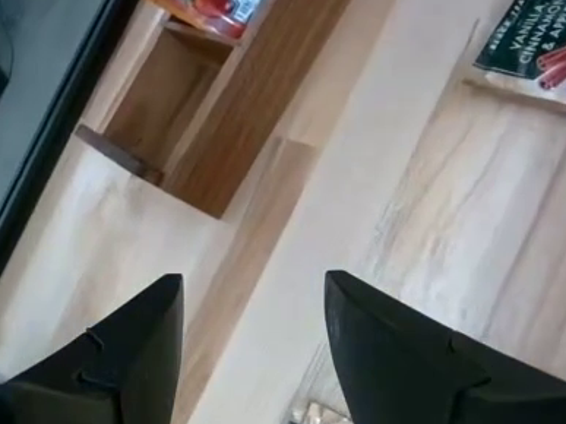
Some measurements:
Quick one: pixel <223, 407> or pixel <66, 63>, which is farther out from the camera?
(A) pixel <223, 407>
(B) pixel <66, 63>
B
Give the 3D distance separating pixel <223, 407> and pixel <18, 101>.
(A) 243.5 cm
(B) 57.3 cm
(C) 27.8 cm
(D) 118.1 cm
A
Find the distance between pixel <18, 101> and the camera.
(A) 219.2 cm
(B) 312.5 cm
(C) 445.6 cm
A
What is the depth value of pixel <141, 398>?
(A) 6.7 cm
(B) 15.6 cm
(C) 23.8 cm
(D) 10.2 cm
A
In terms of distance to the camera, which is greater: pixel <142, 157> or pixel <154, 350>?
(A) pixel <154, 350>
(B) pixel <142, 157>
B
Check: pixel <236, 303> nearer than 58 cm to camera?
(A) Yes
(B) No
A
